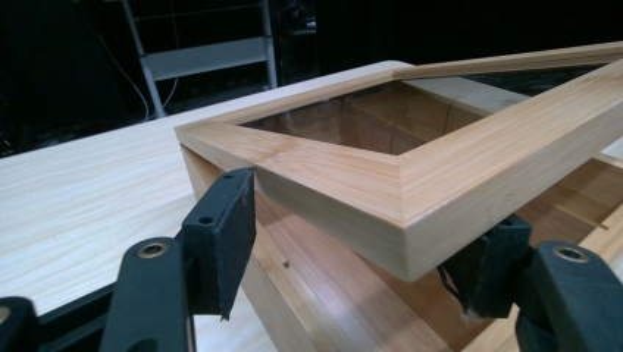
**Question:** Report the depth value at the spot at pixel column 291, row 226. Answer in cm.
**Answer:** About 26.9 centimeters from the camera.

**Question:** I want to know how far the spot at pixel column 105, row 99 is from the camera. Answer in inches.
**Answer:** It's 68.0 inches away.

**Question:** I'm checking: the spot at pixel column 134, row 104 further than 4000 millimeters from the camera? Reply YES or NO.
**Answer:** NO

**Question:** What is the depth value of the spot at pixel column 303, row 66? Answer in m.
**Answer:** It's roughly 2.528 meters from the lens.

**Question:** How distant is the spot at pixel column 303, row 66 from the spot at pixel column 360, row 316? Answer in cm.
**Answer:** approx 252.0 centimeters

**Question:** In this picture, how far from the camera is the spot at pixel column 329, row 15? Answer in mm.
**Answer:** The camera is 1448 millimeters from the spot at pixel column 329, row 15.

